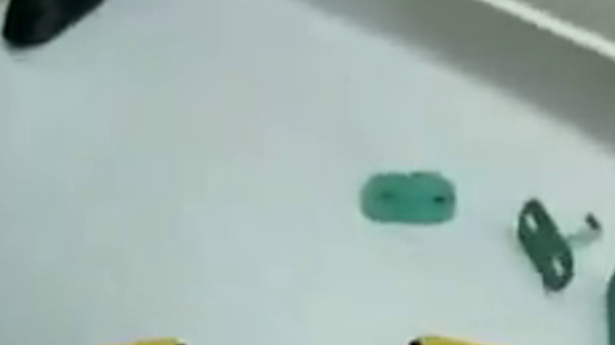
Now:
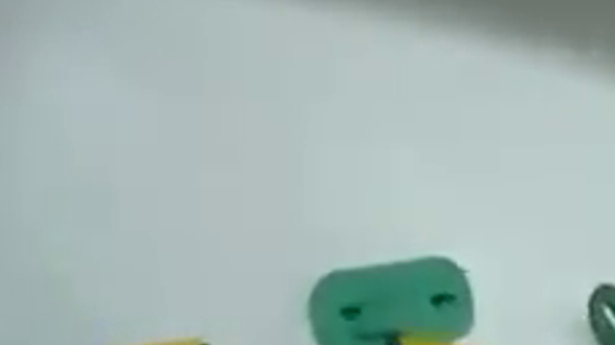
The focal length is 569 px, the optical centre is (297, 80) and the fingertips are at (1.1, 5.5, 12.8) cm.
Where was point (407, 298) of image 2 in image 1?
[420, 195]
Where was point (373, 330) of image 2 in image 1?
[397, 207]
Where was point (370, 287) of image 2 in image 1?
[399, 184]
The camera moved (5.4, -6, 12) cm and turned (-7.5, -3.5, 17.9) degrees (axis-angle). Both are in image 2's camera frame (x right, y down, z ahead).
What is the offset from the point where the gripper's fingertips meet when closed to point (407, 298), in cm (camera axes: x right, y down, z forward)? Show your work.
In image 1: (420, 195)
Lens distortion: large, but it mostly cancels out here
Corrected for the turn = (420, 195) rotated by (7.5, 3.5, -17.9) degrees = (473, 73)
Shift in y = 73 − 298 = -225 px
Pixels from centre = 73 − 80 = -7 px
Depth = (focal length × move down − pixels from centre × move ahead) / shift = (569 × (-6) − (-7) × 12) / (-225) = (-3414 − (-84)) / (-225) = -3330 / (-225) = 14.8 cm
Right of the camera ≈ 3.1 cm
Down from the camera ≈ 6.1 cm
From the fingertips = (right, down, depth) − fingertips = (3.1, 6.1, 14.8) − (1.1, 5.5, 12.8) = (2.0, 0.6, 2.0) cm
Is that point where the fingertips would close? no
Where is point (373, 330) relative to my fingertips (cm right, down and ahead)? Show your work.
In image 1: (397, 207)
Lens distortion: large, but it mostly cancels out here
Corrected for the turn = (397, 207) rotated by (7.5, 3.5, -17.9) degrees = (454, 91)
Shift in y = 91 − 330 = -239 px
Pixels from centre = 91 − 80 = 11 px
Depth = (focal length × move down − pixels from centre × move ahead) / shift = (569 × (-6) − 11 × 12) / (-239) = (-3414 − 132) / (-239) = -3546 / (-239) = 14.8 cm
Right of the camera ≈ 2.1 cm
Down from the camera ≈ 7.0 cm
From the fingertips = (right, down, depth) − fingertips = (2.1, 7.0, 14.8) − (1.1, 5.5, 12.8) = (1.0, 1.5, 2.0) cm
Is that point where the fingertips would close? no
